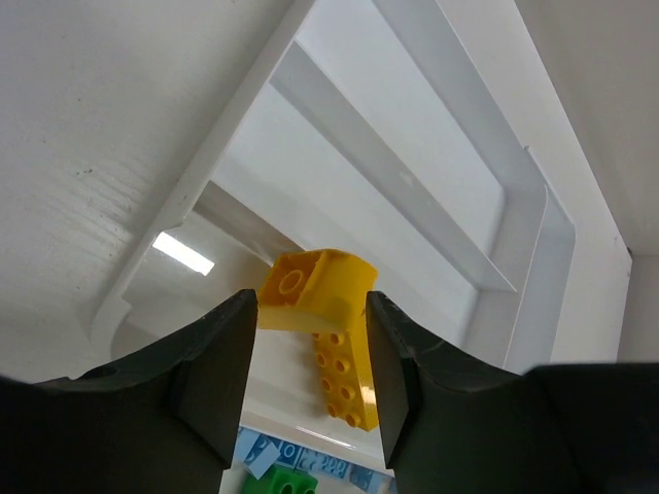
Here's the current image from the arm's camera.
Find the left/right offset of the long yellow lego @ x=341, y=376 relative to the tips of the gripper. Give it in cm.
1.1 cm right.
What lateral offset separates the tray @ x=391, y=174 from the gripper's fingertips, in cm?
4.3 cm right.
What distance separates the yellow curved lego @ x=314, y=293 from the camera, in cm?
15.5 cm.
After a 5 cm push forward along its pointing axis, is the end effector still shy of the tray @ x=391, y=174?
Yes.
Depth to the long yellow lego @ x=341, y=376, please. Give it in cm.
21.5 cm.
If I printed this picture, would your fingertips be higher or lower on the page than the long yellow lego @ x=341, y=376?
Higher.
